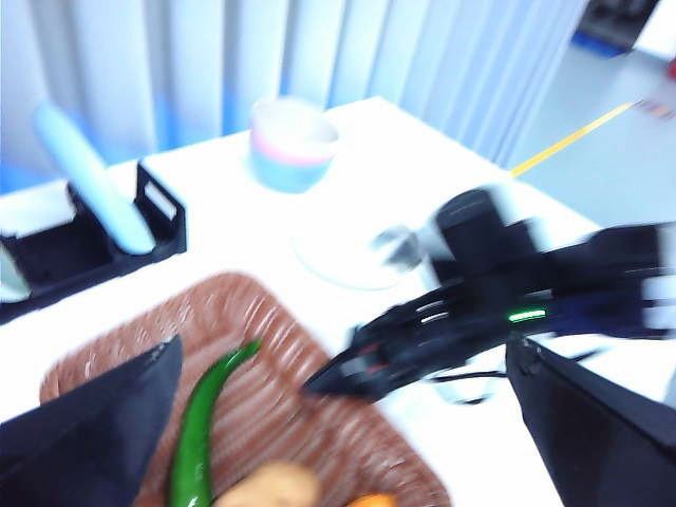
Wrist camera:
Need the closer of the long glossy green cucumber located at column 202, row 433 and the spot at pixel column 436, row 72 to the camera. Answer in a sentence.
Answer:
That's the long glossy green cucumber located at column 202, row 433.
What distance is the spot at pixel column 358, row 69 from the camera at? I need it in centimeters. Tell me briefly.
Answer:
Looks like 106.6 centimetres.
What distance separates the basket located at column 265, row 413 from the camera? I need it in centimeters. Tell me briefly.
Answer:
Looks like 8.8 centimetres.
Who's closer to the camera, the spot at pixel column 229, row 128 or the spot at pixel column 421, row 450? Tell me briefly.
Answer:
Going with the spot at pixel column 421, row 450.
